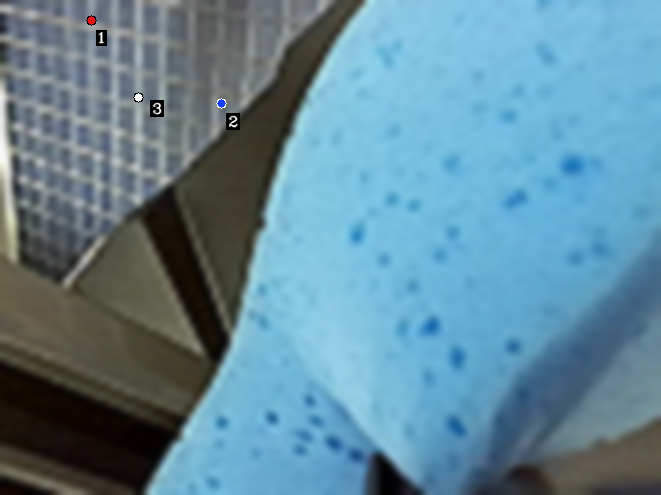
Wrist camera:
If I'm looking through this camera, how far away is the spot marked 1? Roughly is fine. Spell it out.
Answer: Seven hundred ninety-nine millimetres
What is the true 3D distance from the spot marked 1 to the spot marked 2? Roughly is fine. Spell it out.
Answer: Two hundred eighty-two millimetres
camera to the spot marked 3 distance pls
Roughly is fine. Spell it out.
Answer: Seven hundred ninety-four millimetres
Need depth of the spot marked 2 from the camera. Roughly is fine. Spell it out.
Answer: Seven hundred nineteen millimetres
